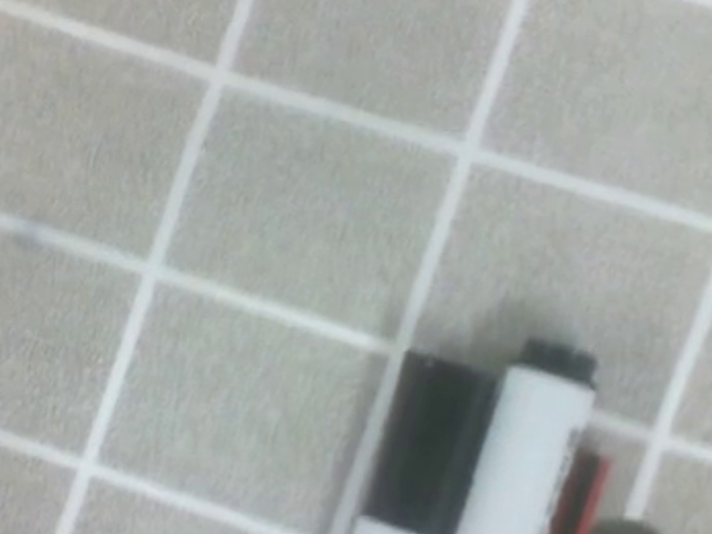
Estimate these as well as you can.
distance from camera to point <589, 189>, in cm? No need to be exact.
23 centimeters
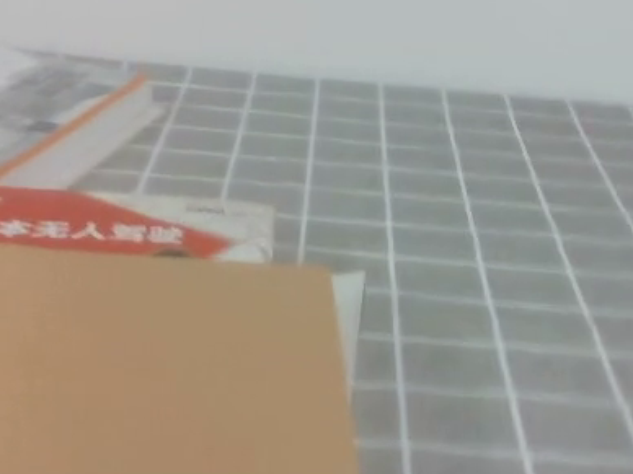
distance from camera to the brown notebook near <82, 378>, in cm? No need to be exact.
33 centimeters
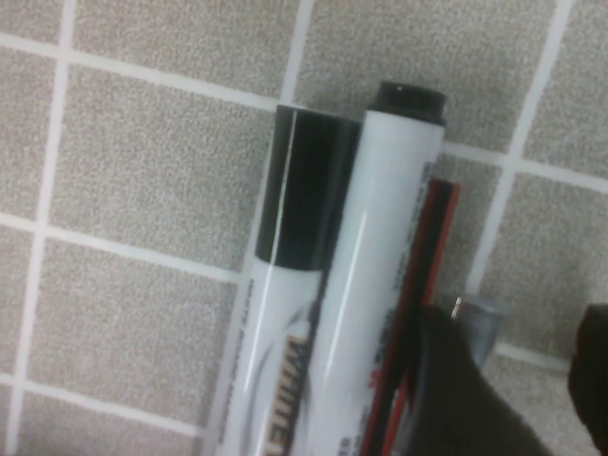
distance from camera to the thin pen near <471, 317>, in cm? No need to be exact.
12 centimeters
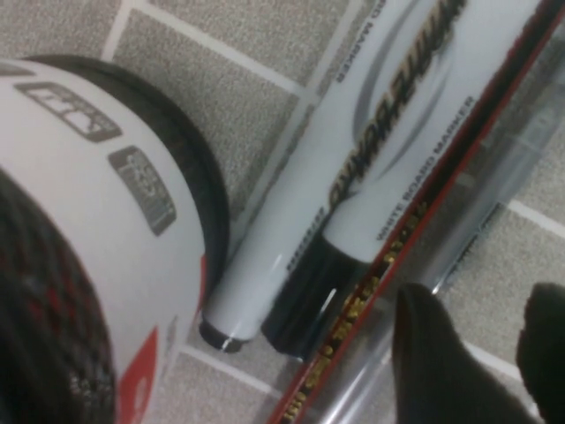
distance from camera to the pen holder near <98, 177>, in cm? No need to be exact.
8 centimeters
